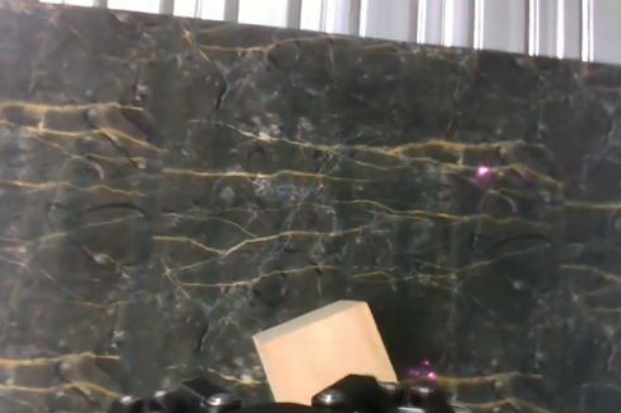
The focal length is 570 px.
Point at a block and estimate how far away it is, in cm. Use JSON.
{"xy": [324, 346], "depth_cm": 29.1}
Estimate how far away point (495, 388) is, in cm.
36.2
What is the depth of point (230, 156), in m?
0.356
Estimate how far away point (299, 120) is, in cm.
36.4
